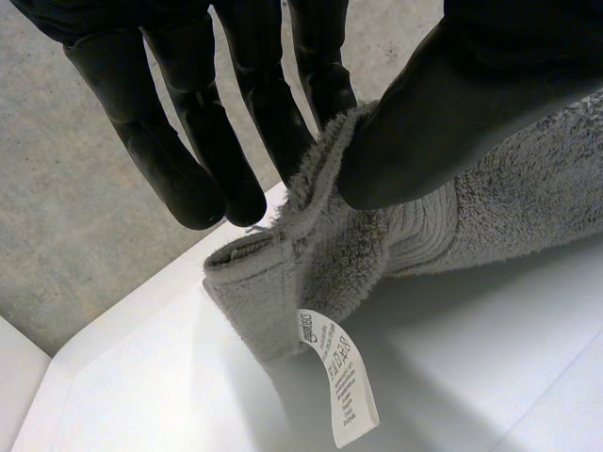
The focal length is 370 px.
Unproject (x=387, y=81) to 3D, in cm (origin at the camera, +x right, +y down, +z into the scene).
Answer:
(16.4, -28.5, 70.9)

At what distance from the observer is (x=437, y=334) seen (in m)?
0.20

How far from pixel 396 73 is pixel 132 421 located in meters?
0.70

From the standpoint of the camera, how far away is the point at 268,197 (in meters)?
0.62

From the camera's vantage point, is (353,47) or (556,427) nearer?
(556,427)

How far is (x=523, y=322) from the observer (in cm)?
18.1

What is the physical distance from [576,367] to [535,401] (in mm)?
23

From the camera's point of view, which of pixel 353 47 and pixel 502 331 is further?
pixel 353 47

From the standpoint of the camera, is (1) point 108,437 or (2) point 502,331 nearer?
(2) point 502,331

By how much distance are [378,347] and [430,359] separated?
3.3cm

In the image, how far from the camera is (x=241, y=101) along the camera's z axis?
0.61 metres

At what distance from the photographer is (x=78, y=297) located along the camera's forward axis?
57.0cm

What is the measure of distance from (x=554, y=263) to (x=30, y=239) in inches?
24.64

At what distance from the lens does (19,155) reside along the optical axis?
50.7cm

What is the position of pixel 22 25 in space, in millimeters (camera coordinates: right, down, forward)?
(-367, -267, 482)

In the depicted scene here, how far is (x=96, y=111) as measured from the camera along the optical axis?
1.747ft

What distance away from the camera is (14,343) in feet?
1.66
